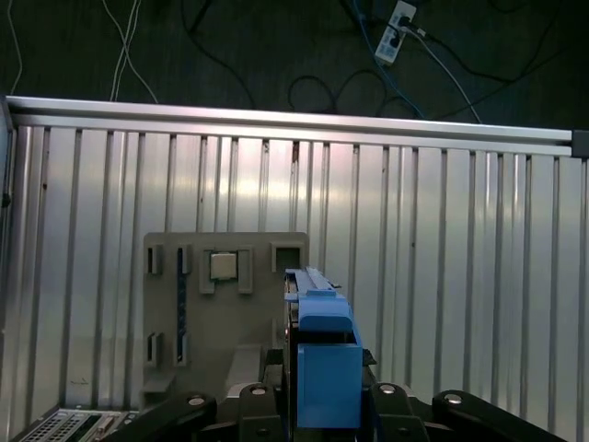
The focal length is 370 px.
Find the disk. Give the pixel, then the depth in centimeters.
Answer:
(322, 322), 12.1 centimeters

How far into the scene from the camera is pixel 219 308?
0.459 m

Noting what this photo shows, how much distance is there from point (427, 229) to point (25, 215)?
522mm

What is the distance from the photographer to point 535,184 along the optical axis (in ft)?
1.629

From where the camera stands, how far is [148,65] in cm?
130.9

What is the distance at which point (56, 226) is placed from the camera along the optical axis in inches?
18.13

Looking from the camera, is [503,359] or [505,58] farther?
[505,58]

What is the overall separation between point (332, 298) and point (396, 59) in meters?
1.433

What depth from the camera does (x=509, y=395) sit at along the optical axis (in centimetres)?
48.4

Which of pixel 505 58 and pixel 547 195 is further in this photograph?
pixel 505 58

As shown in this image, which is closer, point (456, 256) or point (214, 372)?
point (214, 372)

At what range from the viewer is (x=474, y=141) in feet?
1.612

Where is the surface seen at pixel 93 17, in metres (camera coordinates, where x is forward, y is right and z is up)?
(1.311, -0.723, 0.756)

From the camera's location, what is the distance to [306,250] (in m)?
0.470

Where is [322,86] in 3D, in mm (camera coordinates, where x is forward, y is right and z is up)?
(1336, 111, 510)

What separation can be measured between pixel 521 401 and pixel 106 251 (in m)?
0.581

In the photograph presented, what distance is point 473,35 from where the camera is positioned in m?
1.382

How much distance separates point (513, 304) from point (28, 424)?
645mm
